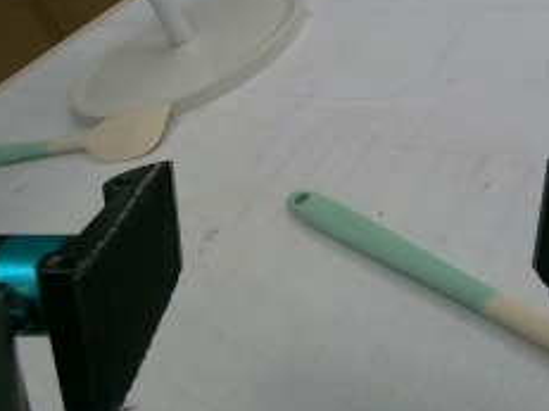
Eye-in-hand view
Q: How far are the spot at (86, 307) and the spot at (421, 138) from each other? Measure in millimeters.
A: 204mm
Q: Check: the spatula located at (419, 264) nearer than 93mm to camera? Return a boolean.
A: false
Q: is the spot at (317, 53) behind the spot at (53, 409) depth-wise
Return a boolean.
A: true
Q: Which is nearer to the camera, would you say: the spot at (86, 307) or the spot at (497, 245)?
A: the spot at (86, 307)
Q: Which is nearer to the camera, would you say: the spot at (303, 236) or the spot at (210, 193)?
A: the spot at (303, 236)
